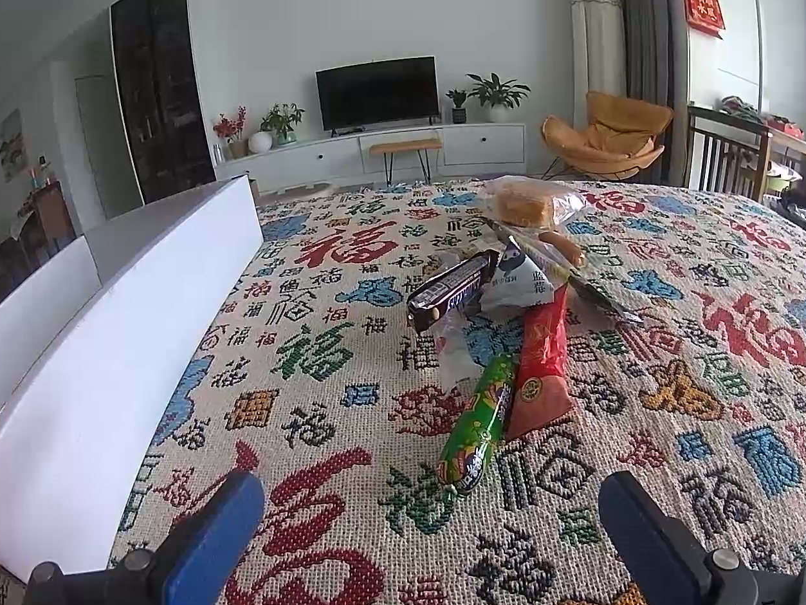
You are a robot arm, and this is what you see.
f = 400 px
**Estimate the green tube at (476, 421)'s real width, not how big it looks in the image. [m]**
0.023 m.

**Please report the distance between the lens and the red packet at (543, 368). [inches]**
8.6 in.

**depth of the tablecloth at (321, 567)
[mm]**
161 mm.

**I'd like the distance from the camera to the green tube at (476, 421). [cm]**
19.9 cm.

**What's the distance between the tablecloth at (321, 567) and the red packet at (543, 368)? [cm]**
15.7 cm.

